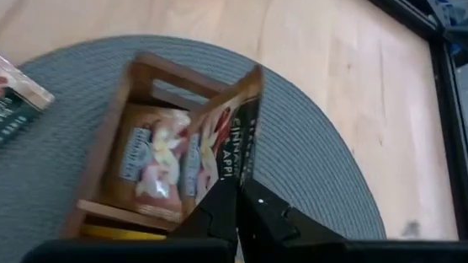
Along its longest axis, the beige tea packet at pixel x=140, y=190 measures 64 mm.
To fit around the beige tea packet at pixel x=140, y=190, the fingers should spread 38 mm.
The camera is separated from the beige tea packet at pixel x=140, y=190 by 151 mm.
